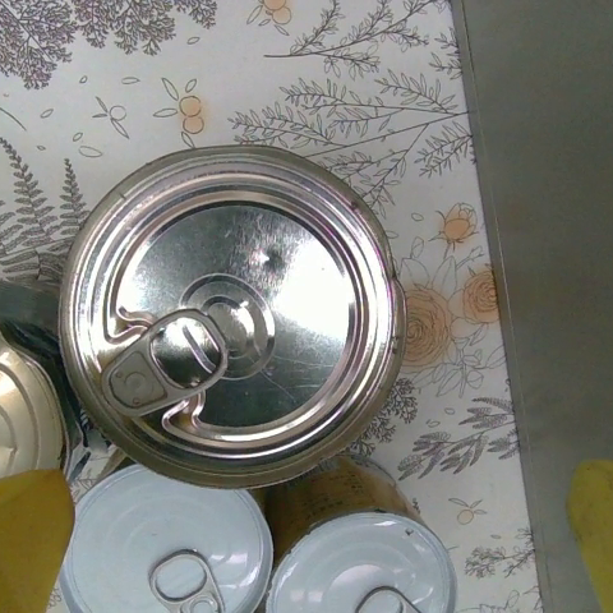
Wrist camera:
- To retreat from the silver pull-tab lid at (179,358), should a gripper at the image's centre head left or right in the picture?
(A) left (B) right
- B
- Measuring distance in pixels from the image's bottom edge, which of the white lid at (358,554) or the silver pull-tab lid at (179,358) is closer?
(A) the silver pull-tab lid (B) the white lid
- B
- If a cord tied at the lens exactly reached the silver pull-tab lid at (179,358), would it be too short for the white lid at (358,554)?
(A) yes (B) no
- A
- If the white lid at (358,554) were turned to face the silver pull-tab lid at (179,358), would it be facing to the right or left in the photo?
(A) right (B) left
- B
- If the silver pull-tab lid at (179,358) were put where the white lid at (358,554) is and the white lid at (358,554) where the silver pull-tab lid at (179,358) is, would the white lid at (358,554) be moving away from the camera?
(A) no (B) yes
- A
